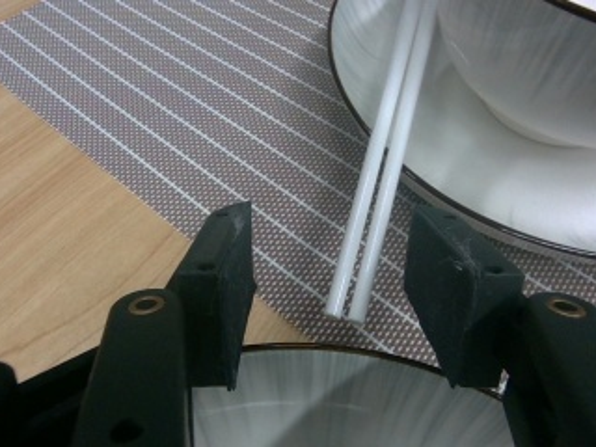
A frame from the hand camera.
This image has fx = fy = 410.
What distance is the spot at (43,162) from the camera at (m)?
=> Approximately 0.168 m.
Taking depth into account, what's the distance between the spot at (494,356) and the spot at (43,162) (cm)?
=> It's about 17.8 cm.
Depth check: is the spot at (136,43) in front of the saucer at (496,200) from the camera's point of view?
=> no
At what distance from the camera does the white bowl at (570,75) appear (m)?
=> 0.103 m, roughly.
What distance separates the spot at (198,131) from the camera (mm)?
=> 174 mm from the camera.
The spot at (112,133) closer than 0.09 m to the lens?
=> no
